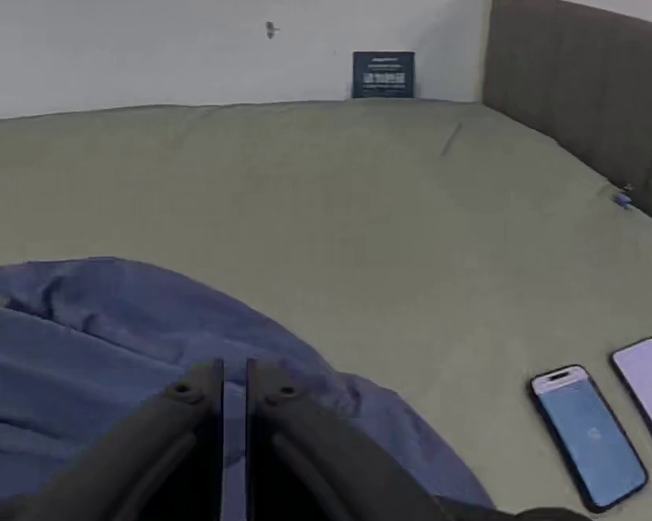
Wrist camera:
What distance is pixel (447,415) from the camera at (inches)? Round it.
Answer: The camera is 15 inches from pixel (447,415).
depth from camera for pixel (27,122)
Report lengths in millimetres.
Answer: 914 millimetres.
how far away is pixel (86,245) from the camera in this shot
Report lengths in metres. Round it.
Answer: Close to 0.52 metres.
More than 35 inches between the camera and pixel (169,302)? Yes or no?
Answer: no
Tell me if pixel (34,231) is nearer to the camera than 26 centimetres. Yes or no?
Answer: no
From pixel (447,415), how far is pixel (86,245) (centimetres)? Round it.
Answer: Best guess: 47 centimetres.
